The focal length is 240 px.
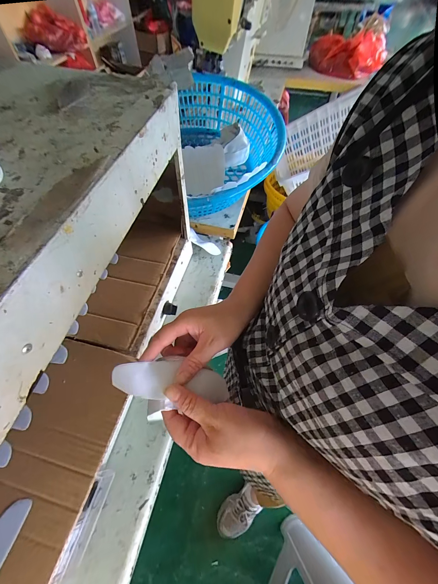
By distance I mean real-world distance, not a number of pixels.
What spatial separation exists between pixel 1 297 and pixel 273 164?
24.04 inches

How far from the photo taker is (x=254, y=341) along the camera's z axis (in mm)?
293

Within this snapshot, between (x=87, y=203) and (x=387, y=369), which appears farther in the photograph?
(x=87, y=203)

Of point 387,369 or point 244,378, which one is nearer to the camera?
point 387,369

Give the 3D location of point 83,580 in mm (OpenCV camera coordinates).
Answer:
(-199, 424, 355)

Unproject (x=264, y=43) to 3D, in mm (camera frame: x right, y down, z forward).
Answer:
(191, -1053, 1023)

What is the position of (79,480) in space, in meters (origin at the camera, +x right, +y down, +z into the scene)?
(-0.199, 0.268, 0.344)

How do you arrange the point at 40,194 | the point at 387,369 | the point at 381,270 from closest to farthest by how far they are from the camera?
the point at 387,369, the point at 381,270, the point at 40,194

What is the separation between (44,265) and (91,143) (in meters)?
0.15

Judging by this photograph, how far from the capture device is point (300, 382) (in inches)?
7.79

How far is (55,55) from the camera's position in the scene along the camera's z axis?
1.39 m

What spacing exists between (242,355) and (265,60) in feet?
4.94

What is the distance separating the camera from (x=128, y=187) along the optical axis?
0.969 ft

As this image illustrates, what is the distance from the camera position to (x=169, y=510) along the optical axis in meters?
0.94

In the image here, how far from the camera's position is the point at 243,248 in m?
1.62

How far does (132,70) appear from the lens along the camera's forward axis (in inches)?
55.24

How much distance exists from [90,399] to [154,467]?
17.2 centimetres

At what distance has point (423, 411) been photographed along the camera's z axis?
0.13 metres

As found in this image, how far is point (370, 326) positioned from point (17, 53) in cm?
208.5

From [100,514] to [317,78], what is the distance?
1757 mm

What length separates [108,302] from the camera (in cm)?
49.5

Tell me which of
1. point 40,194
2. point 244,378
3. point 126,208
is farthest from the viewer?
point 244,378

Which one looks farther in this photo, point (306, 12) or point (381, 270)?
point (306, 12)
